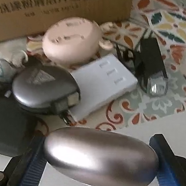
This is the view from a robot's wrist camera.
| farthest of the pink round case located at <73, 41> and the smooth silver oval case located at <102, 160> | the pink round case |
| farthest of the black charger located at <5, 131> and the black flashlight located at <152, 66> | the black flashlight |
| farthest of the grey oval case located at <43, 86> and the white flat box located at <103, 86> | the white flat box |
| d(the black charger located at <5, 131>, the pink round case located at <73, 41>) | 11.7 centimeters |
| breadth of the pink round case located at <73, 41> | 7.1 centimeters |
